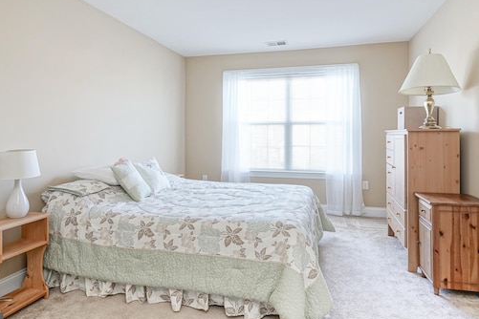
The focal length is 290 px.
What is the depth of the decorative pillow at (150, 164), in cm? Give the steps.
Edges: (138, 162), (163, 171)
Physical size ≈ 29.2 cm
Size in the image = √((163 − 138)² + (171 − 162)²) = 27 px
Depth = focal length × physical size / size in the image = 290 × 29.2 / 27 = 313.6 cm
